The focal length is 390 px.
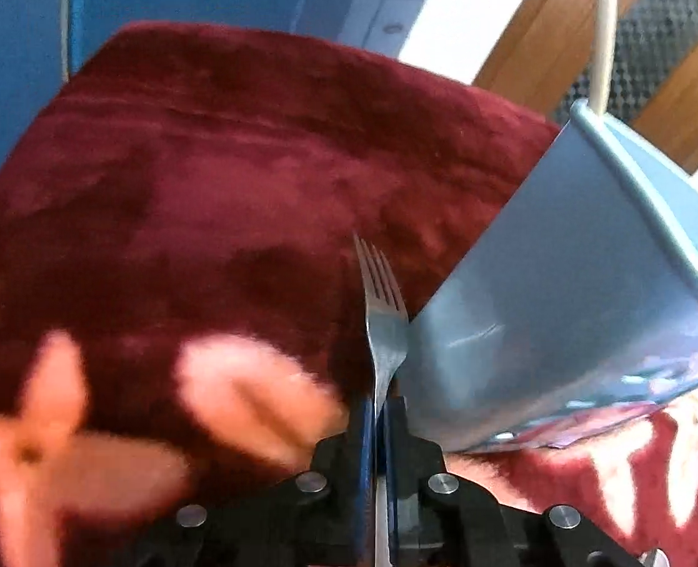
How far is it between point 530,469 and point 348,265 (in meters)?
0.112

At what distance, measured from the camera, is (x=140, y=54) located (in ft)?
0.688

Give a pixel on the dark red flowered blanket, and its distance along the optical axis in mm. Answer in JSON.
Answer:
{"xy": [172, 204], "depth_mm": 147}

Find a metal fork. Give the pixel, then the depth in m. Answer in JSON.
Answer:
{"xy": [384, 354], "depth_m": 0.127}

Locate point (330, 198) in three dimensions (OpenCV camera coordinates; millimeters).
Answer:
(-9, -39, 176)

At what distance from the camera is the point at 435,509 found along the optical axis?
70mm

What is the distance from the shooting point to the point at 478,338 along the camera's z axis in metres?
0.104

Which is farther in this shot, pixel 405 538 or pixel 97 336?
pixel 97 336

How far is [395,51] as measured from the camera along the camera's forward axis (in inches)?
48.10

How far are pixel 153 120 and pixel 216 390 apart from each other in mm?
142

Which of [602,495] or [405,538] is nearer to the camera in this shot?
[405,538]

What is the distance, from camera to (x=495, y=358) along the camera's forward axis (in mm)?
96

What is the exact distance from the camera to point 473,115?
0.301 meters

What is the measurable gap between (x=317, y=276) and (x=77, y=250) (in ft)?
0.325

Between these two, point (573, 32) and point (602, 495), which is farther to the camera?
point (573, 32)

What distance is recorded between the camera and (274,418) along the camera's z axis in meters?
0.130

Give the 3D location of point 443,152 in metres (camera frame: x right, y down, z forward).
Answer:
(0.061, -0.087, 0.239)

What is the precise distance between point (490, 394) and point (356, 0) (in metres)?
0.978

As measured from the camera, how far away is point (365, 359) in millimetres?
149

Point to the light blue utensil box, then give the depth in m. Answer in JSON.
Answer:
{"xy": [522, 285], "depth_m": 0.089}
